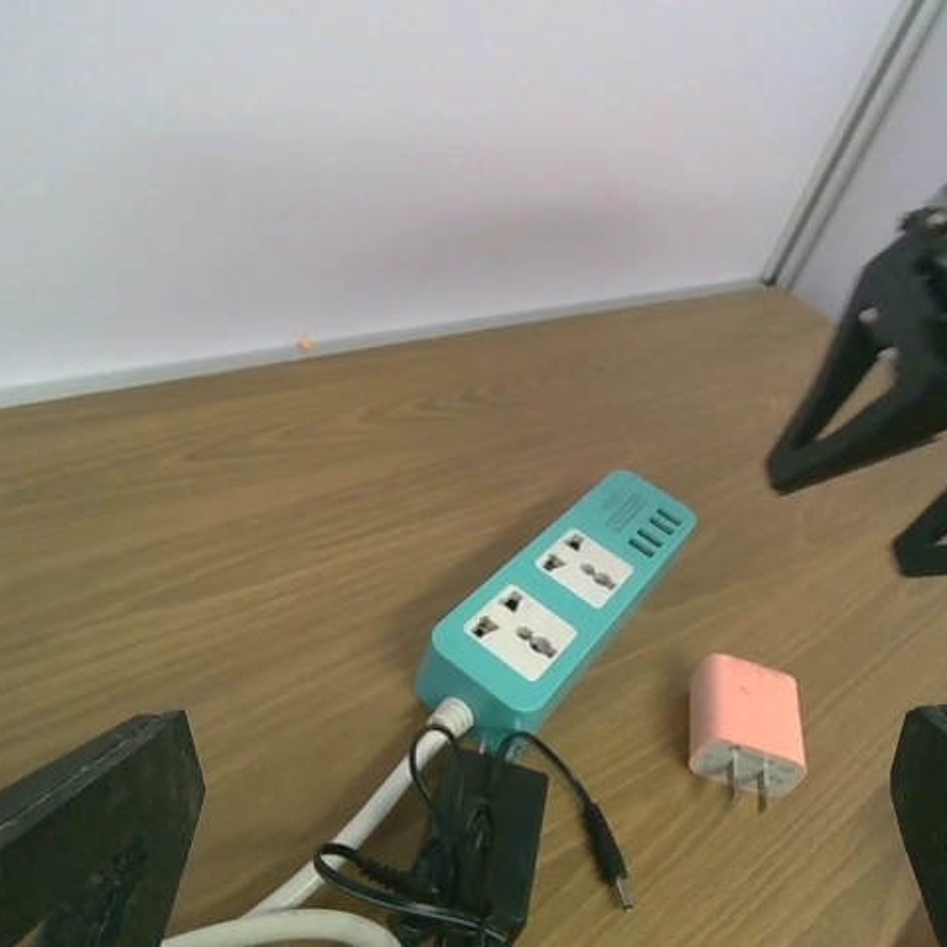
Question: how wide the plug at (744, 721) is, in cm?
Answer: 4.3 cm.

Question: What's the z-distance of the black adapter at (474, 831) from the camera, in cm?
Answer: 20.7 cm.

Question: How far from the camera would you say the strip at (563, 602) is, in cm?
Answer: 31.1 cm.

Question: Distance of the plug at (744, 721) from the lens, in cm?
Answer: 29.7 cm.

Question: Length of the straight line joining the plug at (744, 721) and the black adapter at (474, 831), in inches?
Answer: 5.2 in.

